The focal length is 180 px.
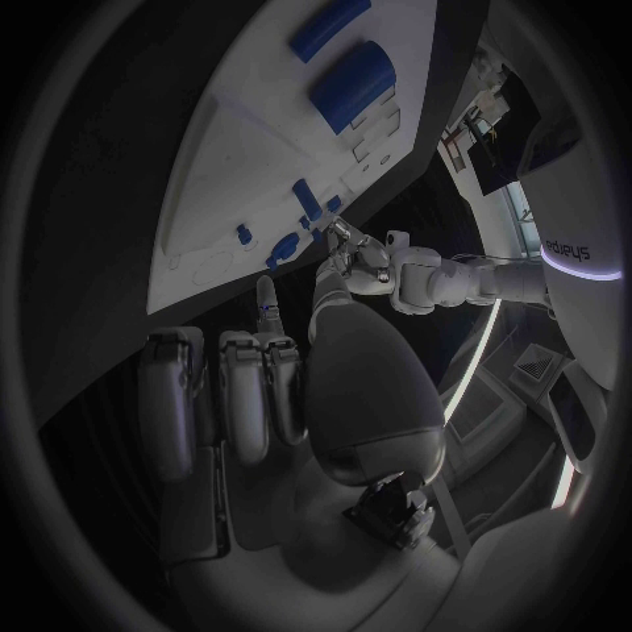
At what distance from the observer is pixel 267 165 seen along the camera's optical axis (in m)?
0.12

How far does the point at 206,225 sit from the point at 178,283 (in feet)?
0.32

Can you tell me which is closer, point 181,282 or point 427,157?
point 181,282

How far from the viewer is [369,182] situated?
327mm

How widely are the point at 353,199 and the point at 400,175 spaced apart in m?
0.22

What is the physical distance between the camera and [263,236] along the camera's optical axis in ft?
0.77

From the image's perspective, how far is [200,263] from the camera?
0.19m

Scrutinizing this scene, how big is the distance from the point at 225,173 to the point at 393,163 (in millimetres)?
359

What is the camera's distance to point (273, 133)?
0.10 m

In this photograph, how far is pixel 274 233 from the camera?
0.823 ft

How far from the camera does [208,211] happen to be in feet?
0.38

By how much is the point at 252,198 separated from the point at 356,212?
1.476ft

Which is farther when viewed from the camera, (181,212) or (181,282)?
(181,282)

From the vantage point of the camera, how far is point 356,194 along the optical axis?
343 mm

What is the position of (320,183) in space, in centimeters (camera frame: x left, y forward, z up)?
(-1.3, 22.2, 14.9)

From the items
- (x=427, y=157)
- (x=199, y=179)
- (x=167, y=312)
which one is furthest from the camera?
(x=427, y=157)

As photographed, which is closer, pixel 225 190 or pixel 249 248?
pixel 225 190

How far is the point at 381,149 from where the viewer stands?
0.21 metres

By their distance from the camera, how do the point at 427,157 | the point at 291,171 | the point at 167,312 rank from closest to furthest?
the point at 291,171, the point at 167,312, the point at 427,157

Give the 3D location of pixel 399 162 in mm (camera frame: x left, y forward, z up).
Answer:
(-207, 326, 289)

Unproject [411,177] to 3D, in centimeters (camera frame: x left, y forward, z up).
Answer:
(-36.5, 50.9, 40.6)

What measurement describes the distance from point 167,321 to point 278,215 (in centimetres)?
22.2

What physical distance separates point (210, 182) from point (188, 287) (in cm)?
15.7
